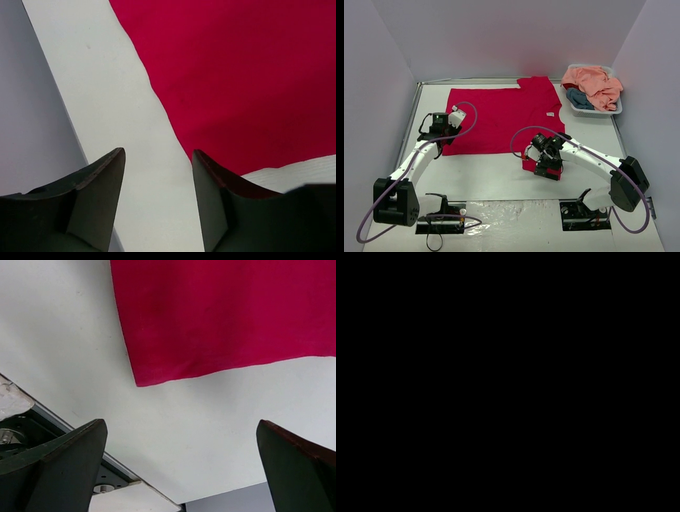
[INFO] 3D dist the sleeve at <246, 298> to the point at <190, 311>: 3.7 cm
[INFO] spatial distance the point at <269, 443> to the point at <324, 388>: 16.0 cm
[INFO] range offset the point at <156, 369> behind the sleeve at <246, 298>: 3.6 cm
[INFO] camera range to the point at <269, 443>: 12.1 cm
[INFO] Euclidean distance the point at <156, 369> to the point at <333, 263>: 13.1 cm
